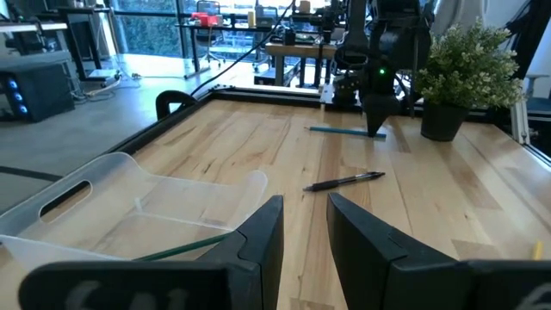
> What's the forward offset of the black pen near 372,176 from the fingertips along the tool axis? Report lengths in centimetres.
30.8
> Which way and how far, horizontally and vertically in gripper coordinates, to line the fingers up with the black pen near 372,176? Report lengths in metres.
0.137 right, 0.121 down
